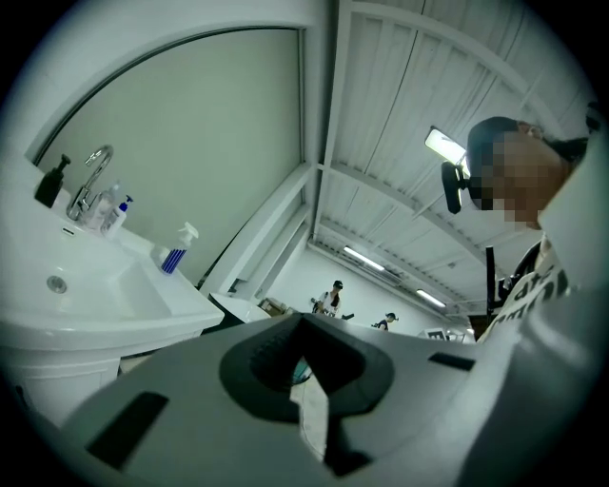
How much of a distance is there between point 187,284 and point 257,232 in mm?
1043

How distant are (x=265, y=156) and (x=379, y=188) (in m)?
1.53

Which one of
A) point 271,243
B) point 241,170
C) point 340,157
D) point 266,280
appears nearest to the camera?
point 241,170

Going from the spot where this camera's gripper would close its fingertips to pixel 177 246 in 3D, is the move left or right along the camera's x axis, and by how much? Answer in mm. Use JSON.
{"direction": "left", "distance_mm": 542}

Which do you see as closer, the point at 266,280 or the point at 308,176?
the point at 308,176

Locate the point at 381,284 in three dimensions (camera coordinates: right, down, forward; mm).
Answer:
(2486, 1271, 4096)

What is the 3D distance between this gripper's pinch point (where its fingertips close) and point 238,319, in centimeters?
92.6

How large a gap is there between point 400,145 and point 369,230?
1953mm

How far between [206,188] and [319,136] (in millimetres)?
1436

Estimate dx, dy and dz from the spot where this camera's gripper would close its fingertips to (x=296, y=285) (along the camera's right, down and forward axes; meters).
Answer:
(-0.168, 1.213, 4.181)

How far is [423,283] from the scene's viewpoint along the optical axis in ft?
10.09

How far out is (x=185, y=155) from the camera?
605mm

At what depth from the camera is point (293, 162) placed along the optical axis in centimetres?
173.9

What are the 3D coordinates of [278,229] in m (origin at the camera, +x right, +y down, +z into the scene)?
(-0.402, -0.254, 2.451)

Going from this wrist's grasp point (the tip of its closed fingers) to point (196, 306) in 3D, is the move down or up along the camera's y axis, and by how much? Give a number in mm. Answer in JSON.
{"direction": "down", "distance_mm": 176}

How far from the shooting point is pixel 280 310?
9.399ft

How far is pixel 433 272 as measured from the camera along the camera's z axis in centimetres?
279.2

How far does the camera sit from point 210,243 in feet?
3.96

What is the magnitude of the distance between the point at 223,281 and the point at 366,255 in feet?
11.19

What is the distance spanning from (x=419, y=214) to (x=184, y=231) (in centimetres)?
243.5

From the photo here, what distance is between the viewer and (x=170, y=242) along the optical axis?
0.80 metres

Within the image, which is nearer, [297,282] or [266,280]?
[266,280]

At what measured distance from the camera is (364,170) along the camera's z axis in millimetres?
1860

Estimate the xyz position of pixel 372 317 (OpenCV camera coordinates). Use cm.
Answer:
(218.9, 225.6, 391.9)

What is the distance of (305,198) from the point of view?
272.1 cm

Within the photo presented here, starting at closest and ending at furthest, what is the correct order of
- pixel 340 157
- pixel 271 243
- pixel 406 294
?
pixel 340 157 < pixel 271 243 < pixel 406 294

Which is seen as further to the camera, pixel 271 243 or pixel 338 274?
pixel 338 274
